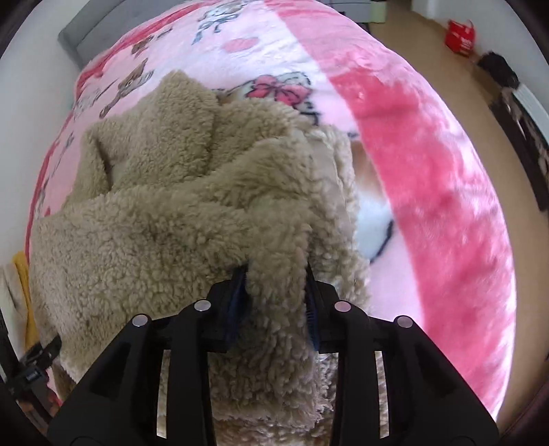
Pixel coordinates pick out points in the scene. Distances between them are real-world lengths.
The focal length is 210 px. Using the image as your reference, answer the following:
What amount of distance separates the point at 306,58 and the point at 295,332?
31.7 cm

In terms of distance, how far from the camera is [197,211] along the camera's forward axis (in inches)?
4.51

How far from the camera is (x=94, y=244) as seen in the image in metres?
0.106

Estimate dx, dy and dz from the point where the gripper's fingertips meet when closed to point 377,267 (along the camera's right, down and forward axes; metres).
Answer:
(0.073, 0.000, 0.011)

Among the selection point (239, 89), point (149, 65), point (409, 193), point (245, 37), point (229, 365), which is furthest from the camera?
point (149, 65)

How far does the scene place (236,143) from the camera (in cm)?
16.6

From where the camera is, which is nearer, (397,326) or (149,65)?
(397,326)

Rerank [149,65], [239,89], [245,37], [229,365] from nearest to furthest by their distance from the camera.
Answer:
[229,365] < [239,89] < [245,37] < [149,65]

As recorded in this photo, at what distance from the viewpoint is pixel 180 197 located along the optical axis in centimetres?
11.9

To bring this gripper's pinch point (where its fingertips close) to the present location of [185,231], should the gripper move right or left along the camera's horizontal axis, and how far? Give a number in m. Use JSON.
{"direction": "left", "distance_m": 0.052}

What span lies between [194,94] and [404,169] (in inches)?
8.51

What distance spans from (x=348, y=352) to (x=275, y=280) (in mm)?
46

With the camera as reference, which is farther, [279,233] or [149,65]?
[149,65]

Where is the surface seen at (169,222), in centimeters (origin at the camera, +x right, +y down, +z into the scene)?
(-6.2, 0.3, 11.3)

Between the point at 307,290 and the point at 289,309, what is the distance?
12mm

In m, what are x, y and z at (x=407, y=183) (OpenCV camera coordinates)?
(0.111, -0.029, 0.153)

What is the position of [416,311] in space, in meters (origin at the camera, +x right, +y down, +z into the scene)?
(0.104, 0.068, 0.119)

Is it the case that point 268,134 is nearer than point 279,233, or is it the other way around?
point 279,233

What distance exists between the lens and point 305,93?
207 mm

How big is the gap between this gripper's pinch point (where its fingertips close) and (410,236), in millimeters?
106

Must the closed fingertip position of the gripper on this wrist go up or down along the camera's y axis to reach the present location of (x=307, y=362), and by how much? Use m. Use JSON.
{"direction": "down", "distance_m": 0.030}

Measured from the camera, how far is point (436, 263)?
127 millimetres

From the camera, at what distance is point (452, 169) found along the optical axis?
145 millimetres

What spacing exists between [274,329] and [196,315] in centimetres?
3.5

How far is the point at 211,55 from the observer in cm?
29.8

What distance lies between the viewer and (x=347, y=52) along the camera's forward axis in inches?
8.97

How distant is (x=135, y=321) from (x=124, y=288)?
5.5cm
